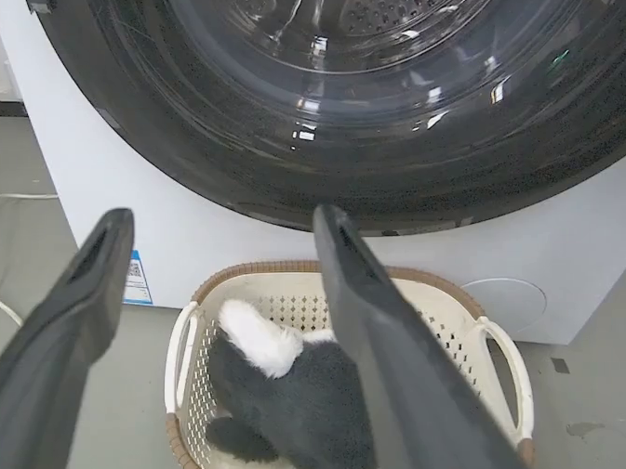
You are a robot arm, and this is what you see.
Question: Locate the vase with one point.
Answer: I can't see the vase here.

Question: Depth reading at the spot at (251, 148)? Tell me briefly.
Answer: Looks like 0.382 m.

Question: Give the 3D distance separating the spot at (460, 175) and the white washing machine @ (108, 178). Tell me briefly.
Answer: Best guess: 0.338 m.

Question: The spot at (314, 75) — depth? Tell me briefly.
Answer: Around 0.404 m.

